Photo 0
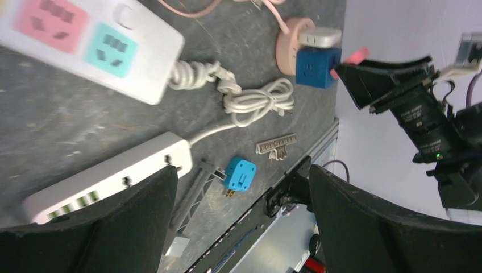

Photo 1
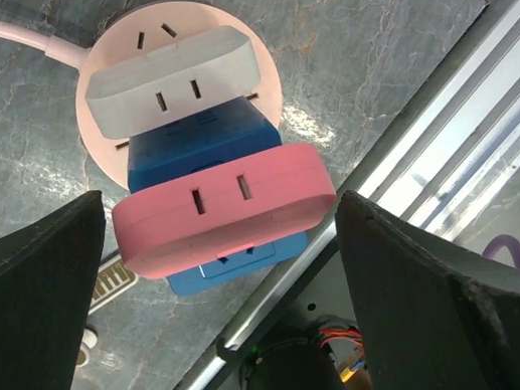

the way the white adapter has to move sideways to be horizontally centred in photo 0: right.
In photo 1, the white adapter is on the left.
